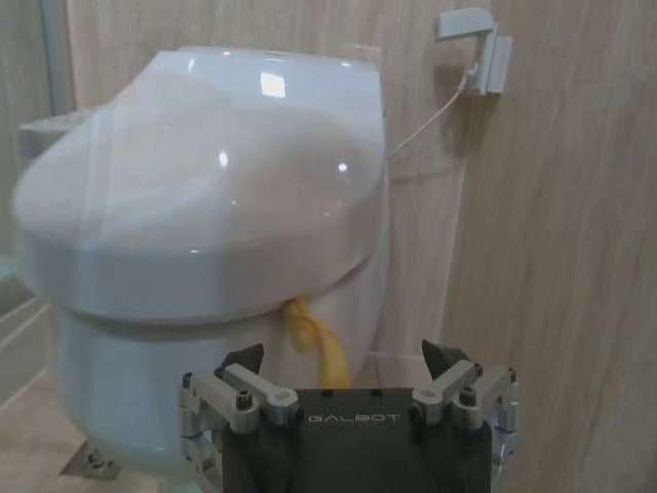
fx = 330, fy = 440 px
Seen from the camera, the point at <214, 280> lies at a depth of 237 mm.
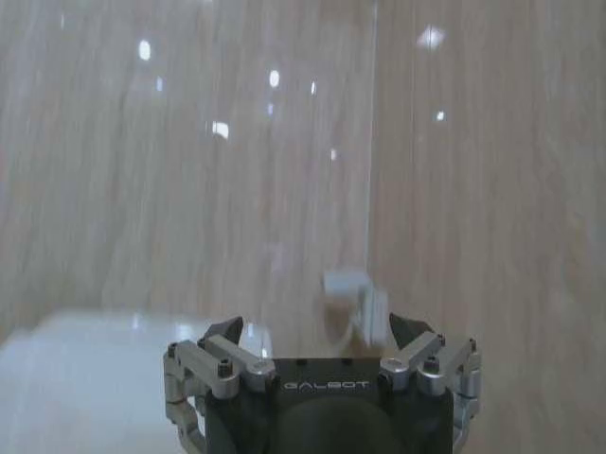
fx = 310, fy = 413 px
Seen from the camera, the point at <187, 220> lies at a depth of 805 mm.
